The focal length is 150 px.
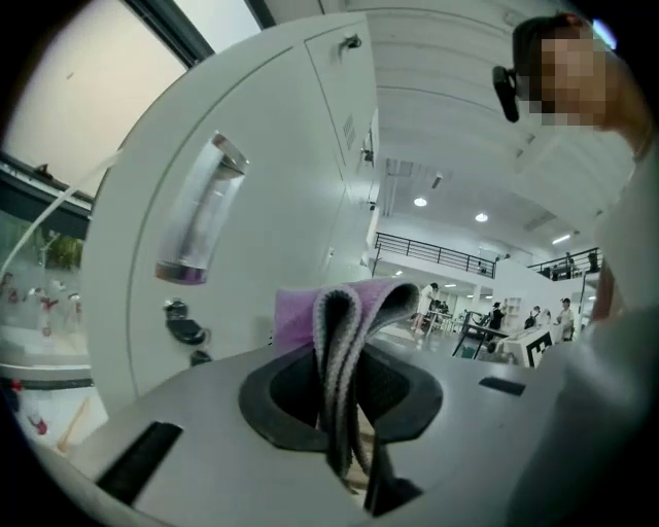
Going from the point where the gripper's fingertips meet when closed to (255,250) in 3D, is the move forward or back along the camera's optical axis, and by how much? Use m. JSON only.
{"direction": "forward", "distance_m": 0.042}

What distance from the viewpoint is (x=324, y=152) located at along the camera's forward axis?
22.0 centimetres

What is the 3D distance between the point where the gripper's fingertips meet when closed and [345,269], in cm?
47.0

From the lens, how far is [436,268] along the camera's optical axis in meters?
5.921

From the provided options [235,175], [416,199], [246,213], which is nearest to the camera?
[235,175]

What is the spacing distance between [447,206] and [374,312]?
267.20 inches

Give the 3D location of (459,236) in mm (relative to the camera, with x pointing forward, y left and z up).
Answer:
(5544, -5520, 1148)

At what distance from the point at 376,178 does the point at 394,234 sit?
6.384 metres

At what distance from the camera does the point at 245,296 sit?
0.152m

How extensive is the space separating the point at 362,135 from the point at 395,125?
61.27 inches

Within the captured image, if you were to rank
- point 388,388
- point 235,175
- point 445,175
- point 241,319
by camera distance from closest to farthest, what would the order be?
point 388,388 < point 235,175 < point 241,319 < point 445,175

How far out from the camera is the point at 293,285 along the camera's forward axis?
0.247 metres

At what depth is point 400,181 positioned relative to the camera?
4776 mm

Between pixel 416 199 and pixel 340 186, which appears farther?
pixel 416 199

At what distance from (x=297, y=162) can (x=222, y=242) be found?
129mm

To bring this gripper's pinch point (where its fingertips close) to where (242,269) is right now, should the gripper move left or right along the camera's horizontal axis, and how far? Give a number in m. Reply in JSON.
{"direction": "left", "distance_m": 0.095}

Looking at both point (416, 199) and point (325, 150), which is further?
point (416, 199)

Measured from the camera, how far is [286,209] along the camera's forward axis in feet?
0.589

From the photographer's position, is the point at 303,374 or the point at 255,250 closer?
the point at 303,374

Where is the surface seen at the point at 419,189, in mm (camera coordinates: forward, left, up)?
(4758, -3098, 2573)

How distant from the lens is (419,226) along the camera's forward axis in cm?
617.6

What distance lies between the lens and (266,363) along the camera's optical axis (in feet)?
0.209

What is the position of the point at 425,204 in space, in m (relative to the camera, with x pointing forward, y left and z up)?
(5.235, -3.614, 2.251)

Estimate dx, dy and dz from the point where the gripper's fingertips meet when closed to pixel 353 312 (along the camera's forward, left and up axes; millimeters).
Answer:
(-29, -4, 27)

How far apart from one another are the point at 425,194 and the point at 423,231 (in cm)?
180.5

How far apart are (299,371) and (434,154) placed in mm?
1995

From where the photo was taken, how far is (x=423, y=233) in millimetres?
6113
